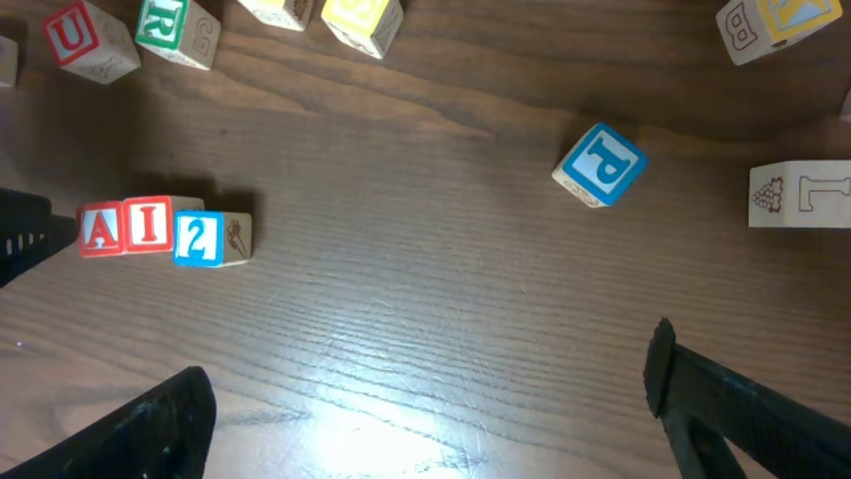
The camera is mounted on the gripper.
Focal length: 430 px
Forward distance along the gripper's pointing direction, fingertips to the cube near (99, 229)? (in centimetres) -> about 14.9 centimetres
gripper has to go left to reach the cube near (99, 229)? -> yes
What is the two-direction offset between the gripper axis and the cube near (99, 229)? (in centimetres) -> left 18.3 centimetres, down 2.5 centimetres
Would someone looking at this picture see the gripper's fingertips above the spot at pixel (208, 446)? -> yes
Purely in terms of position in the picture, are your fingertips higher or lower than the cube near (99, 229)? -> lower
